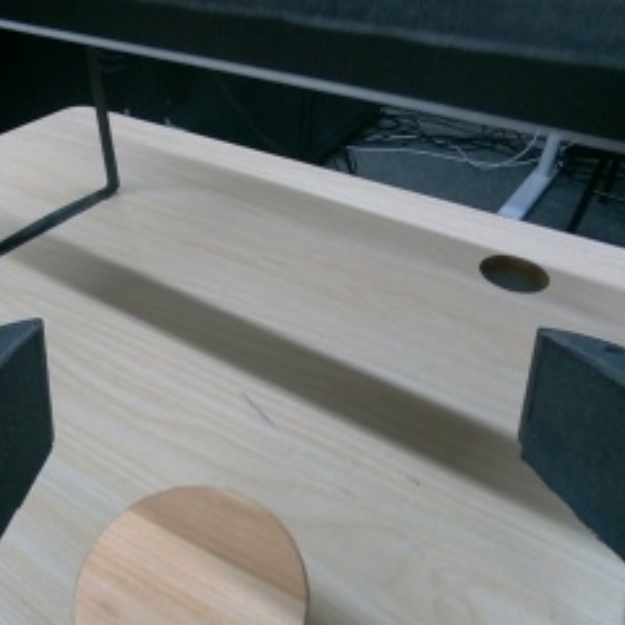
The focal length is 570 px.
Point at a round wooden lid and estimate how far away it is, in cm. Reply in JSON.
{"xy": [194, 561], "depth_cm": 16.6}
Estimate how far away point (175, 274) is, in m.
0.427
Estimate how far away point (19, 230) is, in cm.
48.0
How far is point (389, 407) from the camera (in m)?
0.324
